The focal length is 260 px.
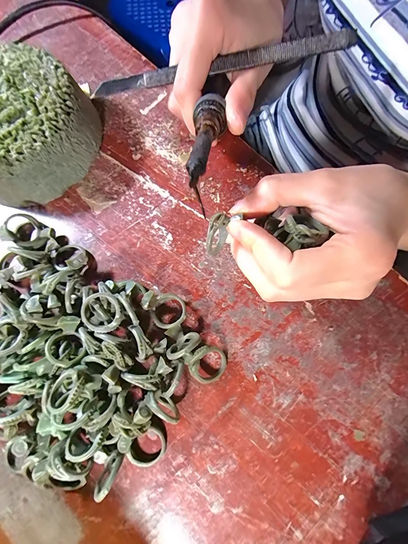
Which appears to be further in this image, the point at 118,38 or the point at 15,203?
the point at 118,38

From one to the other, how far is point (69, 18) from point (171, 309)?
0.963 feet

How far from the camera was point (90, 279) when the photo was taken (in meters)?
0.186

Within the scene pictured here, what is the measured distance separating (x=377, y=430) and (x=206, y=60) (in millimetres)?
245

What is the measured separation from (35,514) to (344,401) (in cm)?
19.8

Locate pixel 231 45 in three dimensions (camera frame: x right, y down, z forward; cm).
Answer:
(1.7, -13.9, 15.8)

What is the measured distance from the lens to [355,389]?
0.534 feet

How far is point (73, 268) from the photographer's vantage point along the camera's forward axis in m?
0.169

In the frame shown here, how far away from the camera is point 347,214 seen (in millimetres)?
126

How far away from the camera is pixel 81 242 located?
0.192 metres

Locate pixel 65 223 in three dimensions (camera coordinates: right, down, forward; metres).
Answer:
(-0.105, -0.037, 0.195)

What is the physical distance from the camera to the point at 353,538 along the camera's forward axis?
0.145 m

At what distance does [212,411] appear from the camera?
16.3cm

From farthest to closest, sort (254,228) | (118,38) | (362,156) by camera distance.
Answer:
(362,156)
(118,38)
(254,228)

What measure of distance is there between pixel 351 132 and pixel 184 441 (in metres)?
0.326

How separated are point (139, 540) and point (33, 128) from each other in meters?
0.256

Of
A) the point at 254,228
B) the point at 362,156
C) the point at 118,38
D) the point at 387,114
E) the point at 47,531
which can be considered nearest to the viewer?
the point at 254,228

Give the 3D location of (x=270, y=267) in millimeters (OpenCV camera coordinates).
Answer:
(32, -2, 123)

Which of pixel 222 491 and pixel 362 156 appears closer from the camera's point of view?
pixel 222 491

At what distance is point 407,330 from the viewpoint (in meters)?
0.169

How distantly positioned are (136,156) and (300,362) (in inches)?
7.71

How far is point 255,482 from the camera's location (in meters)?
0.153
